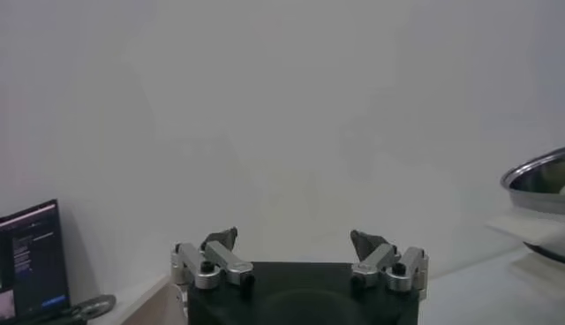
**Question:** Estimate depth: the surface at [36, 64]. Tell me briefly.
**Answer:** The camera is 678 mm from the surface at [36, 64].

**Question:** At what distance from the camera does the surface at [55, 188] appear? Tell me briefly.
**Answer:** The camera is 688 mm from the surface at [55, 188].

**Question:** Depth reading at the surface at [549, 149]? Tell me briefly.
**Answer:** Approximately 616 mm.

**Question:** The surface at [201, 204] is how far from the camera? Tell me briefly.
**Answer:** Roughly 663 mm from the viewpoint.

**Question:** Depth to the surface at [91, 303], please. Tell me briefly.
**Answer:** Maybe 541 mm.

